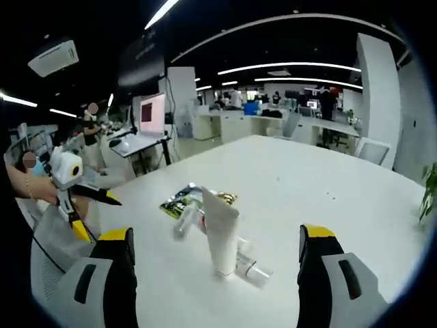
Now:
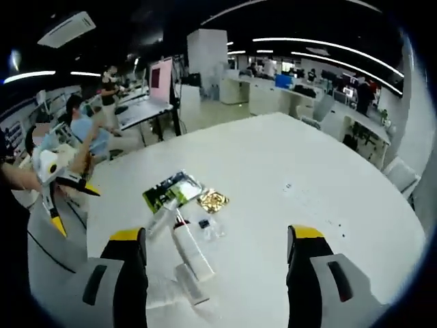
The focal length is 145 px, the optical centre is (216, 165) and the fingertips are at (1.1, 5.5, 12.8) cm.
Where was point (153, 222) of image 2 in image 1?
[182, 219]
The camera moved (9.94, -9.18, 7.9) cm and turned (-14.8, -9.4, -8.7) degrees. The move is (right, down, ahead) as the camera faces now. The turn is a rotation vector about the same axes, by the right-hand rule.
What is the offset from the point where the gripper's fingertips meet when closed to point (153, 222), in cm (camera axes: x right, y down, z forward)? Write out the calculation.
Match in image 1: (182, 219)
Lens distortion: too large to triangulate
Depth by eye ~ 28.0 cm
Right of the camera ~ -13.7 cm
Down from the camera ~ 12.6 cm
Offset = (right, down, depth) - fingertips = (-13.7, 12.6, 28.0) - (1.1, 5.5, 12.8) = (-14.8, 7.1, 15.2) cm
Would closing now pinch that exact spot? no
